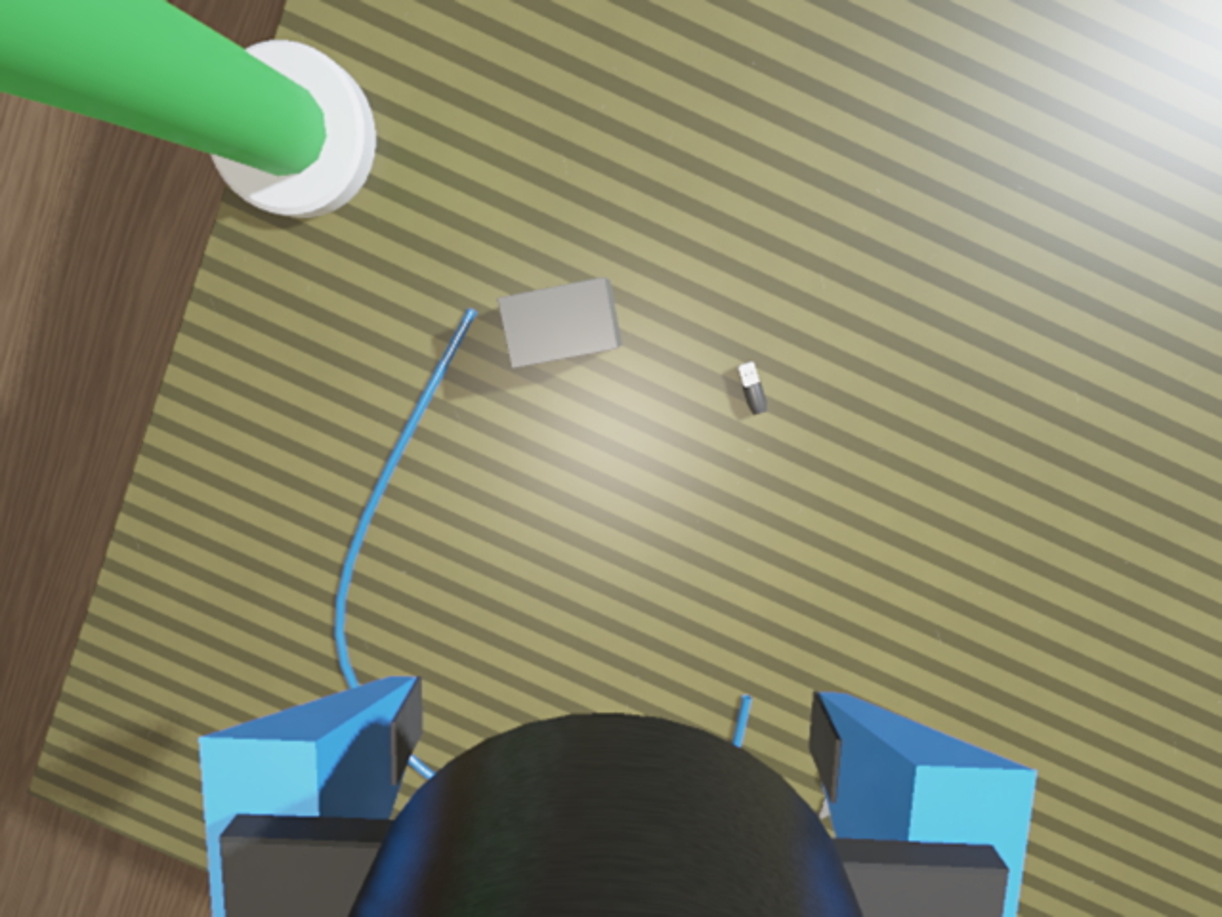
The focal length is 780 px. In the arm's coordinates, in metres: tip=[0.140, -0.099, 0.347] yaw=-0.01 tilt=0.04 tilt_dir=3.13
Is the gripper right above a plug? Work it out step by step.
Plug: pixel (753, 388)
Spot straight below the gripper: (645, 452)
Offset right in the picture ≈ 0.060 m
Offset up in the picture ≈ 0.042 m
Picture right, in the arm's axes = (cos(yaw), sin(yaw)) = (cos(-0.01), sin(-0.01)) = (1.000, -0.010)
Picture up, in the arm's axes = (-sin(yaw), cos(yaw)) = (0.010, 1.000)
Move = offset right × picture right + offset up × picture up = 0.060 × (1.000, -0.010) + 0.042 × (0.010, 1.000) = (0.060, 0.041) m
Target = tip + move = (0.140, -0.099) + (0.060, 0.041) = (0.200, -0.058) m
Distance to move = √(0.060² + 0.041²) = 0.073 m
Lined up (within 0.02 m)? 0.073 ≥ 0.02, so no
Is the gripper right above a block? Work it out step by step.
Block: pixel (560, 321)
Spot straight below the gripper: (645, 452)
Offset right in the picture ≈ -0.046 m
Offset up in the picture ≈ 0.077 m
Picture right, in the arm's axes = (cos(yaw), sin(yaw)) = (cos(-0.01), sin(-0.01)) = (1.000, -0.010)
Picture up, in the arm's axes = (-sin(yaw), cos(yaw)) = (0.010, 1.000)
Move = offset right × picture right + offset up × picture up = -0.046 × (1.000, -0.010) + 0.077 × (0.010, 1.000) = (-0.045, 0.077) m
Target = tip + move = (0.140, -0.099) + (-0.045, 0.077) = (0.095, -0.022) m
Distance to move = √((-0.045)² + 0.077²) = 0.089 m
Lined up (within 0.02 m)? 0.089 ≥ 0.02, so no
